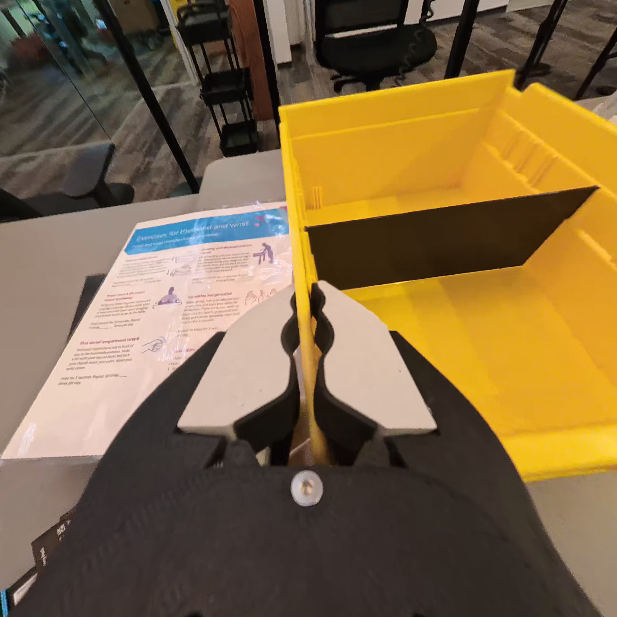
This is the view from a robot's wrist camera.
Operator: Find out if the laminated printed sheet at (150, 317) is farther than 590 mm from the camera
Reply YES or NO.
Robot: NO
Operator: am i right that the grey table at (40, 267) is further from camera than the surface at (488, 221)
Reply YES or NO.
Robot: YES
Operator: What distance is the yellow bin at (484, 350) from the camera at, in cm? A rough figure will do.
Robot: Approximately 19 cm.
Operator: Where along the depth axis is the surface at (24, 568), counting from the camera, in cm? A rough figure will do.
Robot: About 19 cm.
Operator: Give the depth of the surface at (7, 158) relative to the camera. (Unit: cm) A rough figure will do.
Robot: 240 cm or so.
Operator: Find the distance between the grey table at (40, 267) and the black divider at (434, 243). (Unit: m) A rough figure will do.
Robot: My estimate is 0.53 m.
